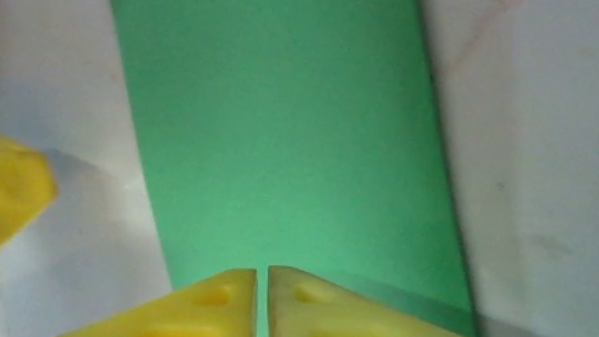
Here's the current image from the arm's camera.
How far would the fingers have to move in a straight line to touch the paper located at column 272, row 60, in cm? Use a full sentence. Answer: From the fingertips, the distance to the paper located at column 272, row 60 comes to 4.9 centimetres.
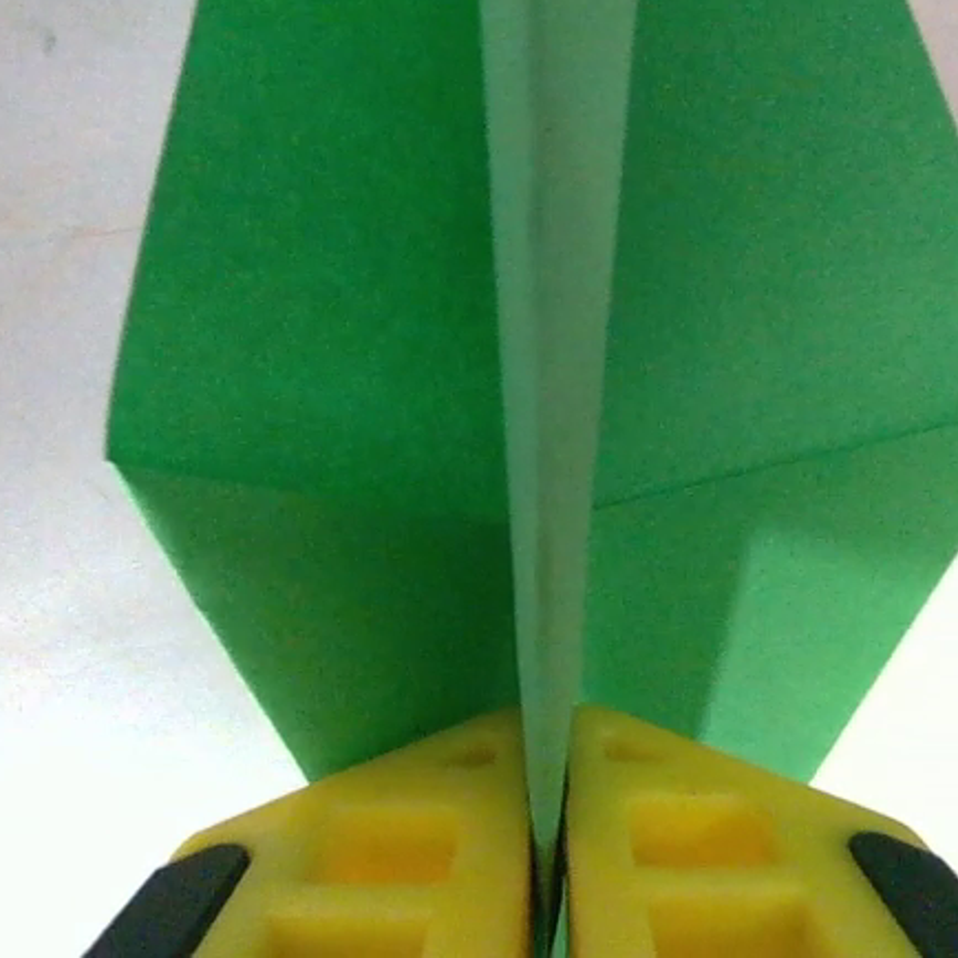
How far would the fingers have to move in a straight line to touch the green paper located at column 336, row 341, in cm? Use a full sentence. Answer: From the fingertips, the distance to the green paper located at column 336, row 341 comes to 4.9 centimetres.
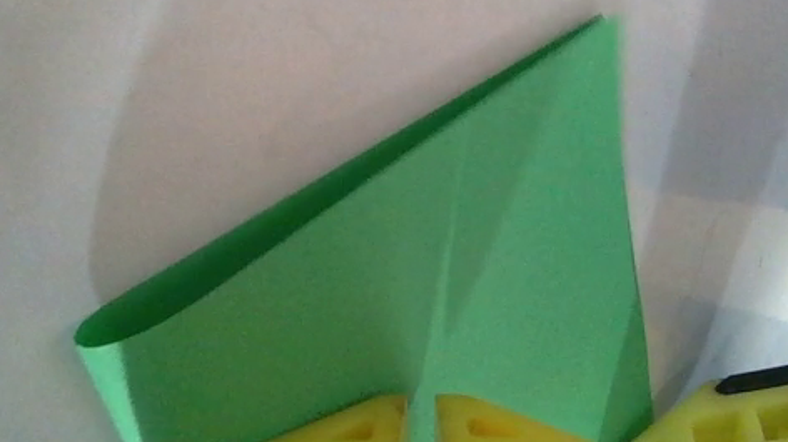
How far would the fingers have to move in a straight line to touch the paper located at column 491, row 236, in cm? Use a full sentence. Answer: From the fingertips, the distance to the paper located at column 491, row 236 comes to 3.0 centimetres.
